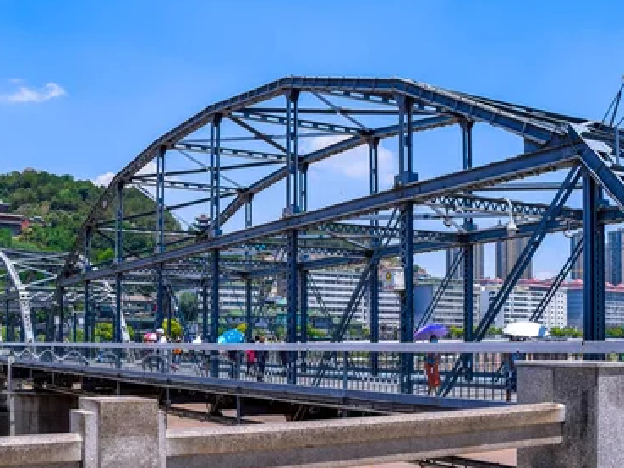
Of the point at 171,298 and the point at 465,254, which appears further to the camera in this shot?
the point at 171,298

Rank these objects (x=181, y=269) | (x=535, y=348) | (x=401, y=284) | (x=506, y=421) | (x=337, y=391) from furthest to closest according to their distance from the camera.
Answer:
1. (x=181, y=269)
2. (x=401, y=284)
3. (x=337, y=391)
4. (x=535, y=348)
5. (x=506, y=421)

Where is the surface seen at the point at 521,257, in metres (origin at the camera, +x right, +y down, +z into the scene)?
(4.75, 0.54, 21.44)

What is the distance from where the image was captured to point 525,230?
1211 inches

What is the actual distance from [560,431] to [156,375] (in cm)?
2344

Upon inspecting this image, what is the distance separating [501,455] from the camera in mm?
16500

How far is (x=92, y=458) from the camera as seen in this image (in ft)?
15.6

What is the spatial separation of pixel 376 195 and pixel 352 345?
7461 mm

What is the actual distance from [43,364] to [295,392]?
27061 mm

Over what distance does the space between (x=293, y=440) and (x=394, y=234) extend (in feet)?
86.6

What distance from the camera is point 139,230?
53.4 m

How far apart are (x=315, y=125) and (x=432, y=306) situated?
8405mm

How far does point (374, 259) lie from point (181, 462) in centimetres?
2624

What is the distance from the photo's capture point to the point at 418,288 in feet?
100

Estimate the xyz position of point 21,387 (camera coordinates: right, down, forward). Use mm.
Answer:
(-15248, 8067, 49173)

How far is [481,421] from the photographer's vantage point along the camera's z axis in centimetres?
611

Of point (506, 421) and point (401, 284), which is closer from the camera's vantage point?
point (506, 421)

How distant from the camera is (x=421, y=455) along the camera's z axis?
5.87m

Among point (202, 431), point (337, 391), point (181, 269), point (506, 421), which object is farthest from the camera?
point (181, 269)

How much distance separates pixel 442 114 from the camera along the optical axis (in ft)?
91.8

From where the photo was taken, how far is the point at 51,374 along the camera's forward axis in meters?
46.1

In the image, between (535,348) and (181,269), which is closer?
(535,348)

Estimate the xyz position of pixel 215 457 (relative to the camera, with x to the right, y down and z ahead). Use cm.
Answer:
(-53, 122, 515)
